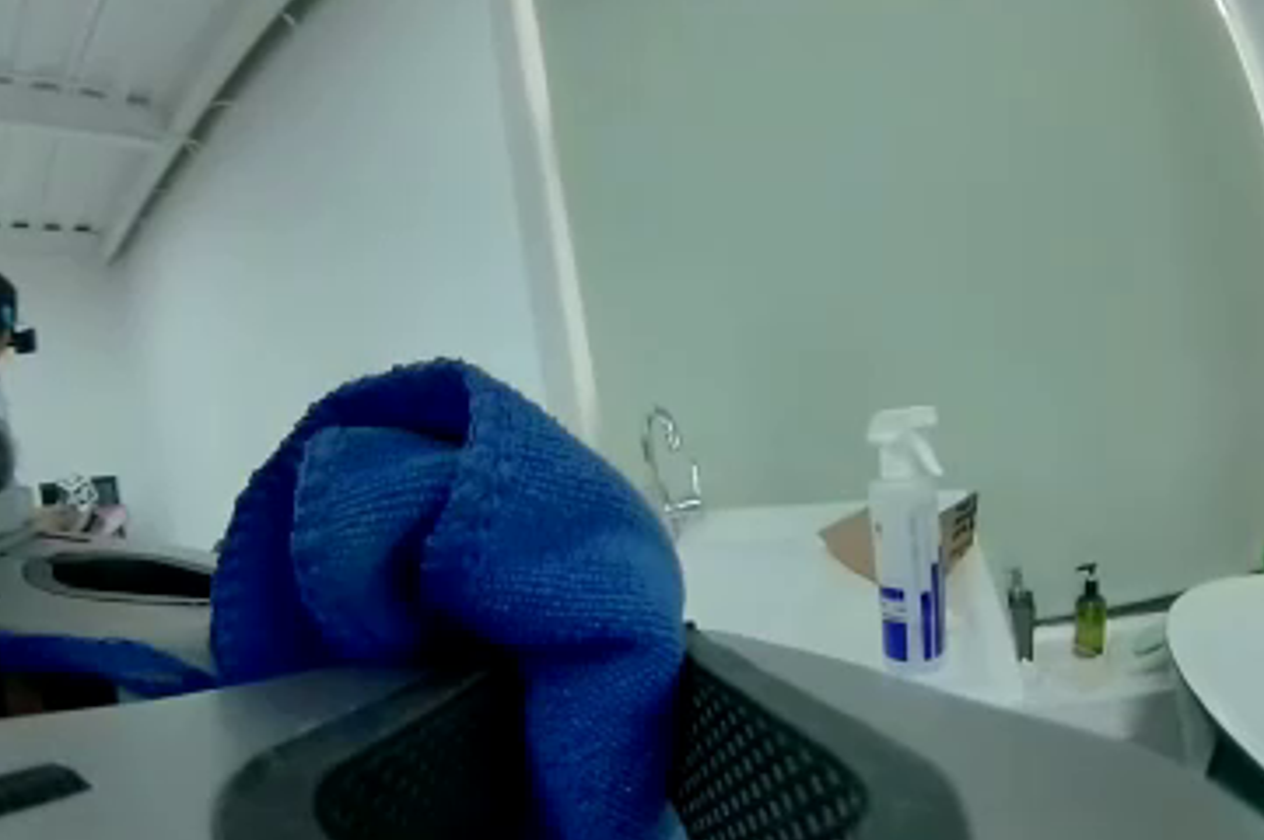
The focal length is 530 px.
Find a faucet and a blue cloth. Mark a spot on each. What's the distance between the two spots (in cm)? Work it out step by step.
Faucet: pixel (660, 428), depth: about 94.8 cm
Blue cloth: pixel (428, 519), depth: about 8.0 cm
Offset across the image: about 15.2 cm
Depth offset = 94.8 - 8.0 = 86.8 cm
Total distance = sqrt(offset across the image^2 + depth offset^2) = sqrt(15.2^2 + 86.8^2) = 88.1 cm
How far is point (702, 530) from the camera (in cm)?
94.6
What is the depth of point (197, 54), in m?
1.971
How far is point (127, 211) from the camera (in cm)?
281.7
